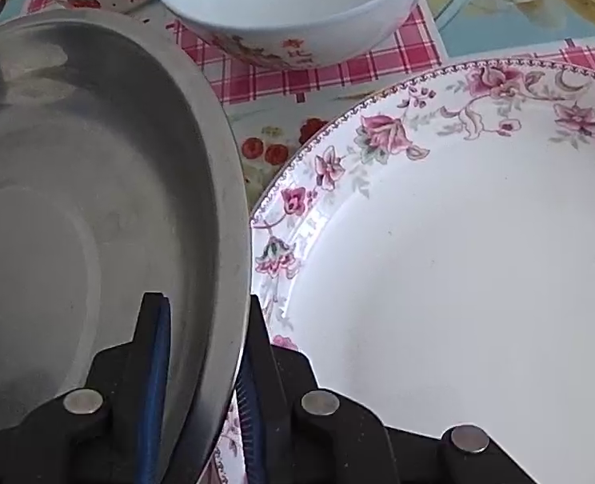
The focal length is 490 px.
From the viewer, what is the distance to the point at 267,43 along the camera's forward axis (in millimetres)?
150

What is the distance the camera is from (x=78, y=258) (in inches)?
5.95

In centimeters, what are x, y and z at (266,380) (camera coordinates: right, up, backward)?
(-0.5, -2.5, -8.7)

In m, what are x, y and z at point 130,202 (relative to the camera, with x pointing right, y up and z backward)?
(-0.054, 0.012, -0.154)

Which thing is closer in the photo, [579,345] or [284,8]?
[579,345]

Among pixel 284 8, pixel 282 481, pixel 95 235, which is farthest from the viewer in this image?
pixel 284 8

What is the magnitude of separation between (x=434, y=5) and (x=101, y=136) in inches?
6.24

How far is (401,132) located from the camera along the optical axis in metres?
0.160

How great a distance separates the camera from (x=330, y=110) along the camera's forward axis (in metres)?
0.192

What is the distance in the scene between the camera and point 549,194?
0.499 ft

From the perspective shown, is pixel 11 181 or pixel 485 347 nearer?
pixel 485 347

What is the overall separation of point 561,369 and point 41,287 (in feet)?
0.559

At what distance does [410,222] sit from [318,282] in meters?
0.036

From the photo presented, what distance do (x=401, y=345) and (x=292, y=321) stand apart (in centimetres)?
3.5

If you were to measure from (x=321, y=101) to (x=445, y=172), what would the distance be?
0.063m

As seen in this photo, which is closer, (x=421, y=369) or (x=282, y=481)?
(x=282, y=481)

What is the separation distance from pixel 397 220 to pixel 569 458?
98mm

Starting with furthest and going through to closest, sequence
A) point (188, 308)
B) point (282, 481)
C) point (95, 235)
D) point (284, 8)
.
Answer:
point (284, 8) > point (95, 235) > point (188, 308) > point (282, 481)

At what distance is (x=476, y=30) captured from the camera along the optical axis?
0.630 ft

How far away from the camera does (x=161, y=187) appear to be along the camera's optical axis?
0.494 feet

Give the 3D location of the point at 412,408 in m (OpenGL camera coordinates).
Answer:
(0.036, -0.050, -0.141)

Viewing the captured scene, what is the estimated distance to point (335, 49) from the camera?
0.156 meters

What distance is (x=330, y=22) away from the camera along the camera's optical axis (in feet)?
0.455
